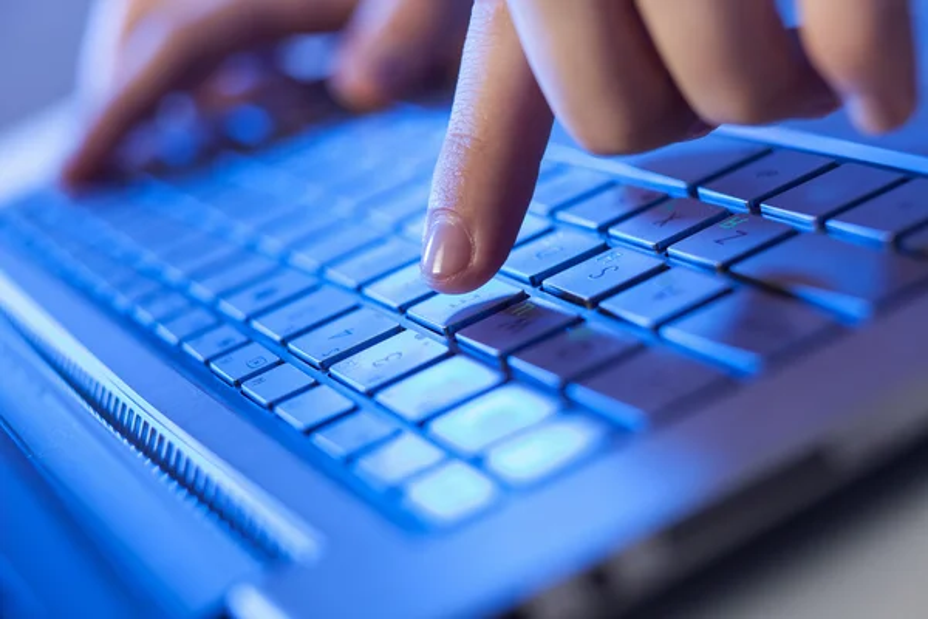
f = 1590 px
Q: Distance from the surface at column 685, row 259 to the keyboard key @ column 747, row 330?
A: 1.1 in.
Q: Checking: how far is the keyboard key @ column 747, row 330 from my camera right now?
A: 8.0 in.
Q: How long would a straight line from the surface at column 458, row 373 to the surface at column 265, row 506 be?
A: 1.3 in.
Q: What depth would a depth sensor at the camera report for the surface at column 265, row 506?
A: 8.0 in.
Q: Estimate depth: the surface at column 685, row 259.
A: 9.0 in.
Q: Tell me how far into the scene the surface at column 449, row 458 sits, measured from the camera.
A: 7.9 in.
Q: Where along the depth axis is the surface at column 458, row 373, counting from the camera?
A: 8.6 in.
